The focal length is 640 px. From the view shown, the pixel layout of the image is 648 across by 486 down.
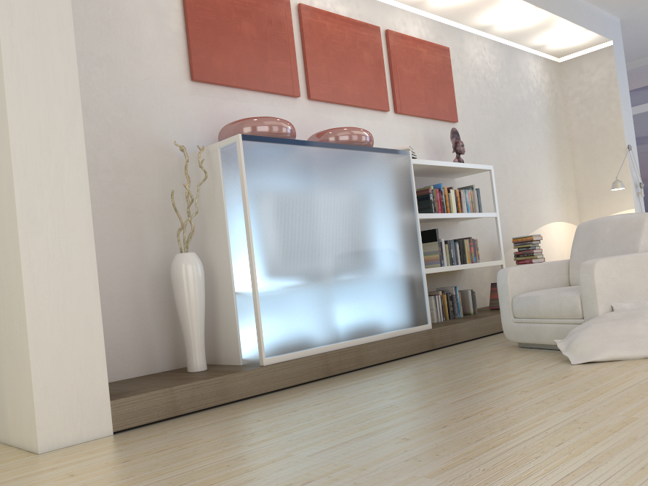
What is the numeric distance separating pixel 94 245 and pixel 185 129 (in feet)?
5.00

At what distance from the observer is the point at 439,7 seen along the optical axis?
6.56 metres

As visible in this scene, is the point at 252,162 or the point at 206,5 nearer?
the point at 252,162

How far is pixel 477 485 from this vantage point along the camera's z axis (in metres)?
1.82

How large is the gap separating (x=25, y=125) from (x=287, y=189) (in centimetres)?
161

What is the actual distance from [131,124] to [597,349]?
3137mm

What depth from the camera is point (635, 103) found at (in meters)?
14.3

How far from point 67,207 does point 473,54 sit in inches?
212

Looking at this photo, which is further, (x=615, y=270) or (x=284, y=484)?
(x=615, y=270)

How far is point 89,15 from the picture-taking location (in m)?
4.04

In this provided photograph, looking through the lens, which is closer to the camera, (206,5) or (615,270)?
(615,270)

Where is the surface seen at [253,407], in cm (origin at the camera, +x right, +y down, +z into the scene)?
(-37, 87, 340)

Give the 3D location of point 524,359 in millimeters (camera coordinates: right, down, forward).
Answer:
(1246, 725, 3990)

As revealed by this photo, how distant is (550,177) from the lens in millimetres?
8126

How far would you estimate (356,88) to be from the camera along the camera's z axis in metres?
5.68

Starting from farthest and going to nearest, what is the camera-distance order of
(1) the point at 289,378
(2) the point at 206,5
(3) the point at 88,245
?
(2) the point at 206,5 > (1) the point at 289,378 > (3) the point at 88,245

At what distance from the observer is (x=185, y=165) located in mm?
4018

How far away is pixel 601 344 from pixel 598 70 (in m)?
5.81

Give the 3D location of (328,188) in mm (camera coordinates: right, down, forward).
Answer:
(29, -370, 4363)

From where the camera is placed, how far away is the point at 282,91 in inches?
199

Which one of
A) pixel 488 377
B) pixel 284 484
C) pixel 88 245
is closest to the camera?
pixel 284 484

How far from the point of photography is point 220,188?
13.3 feet

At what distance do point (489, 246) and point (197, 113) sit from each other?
374 cm
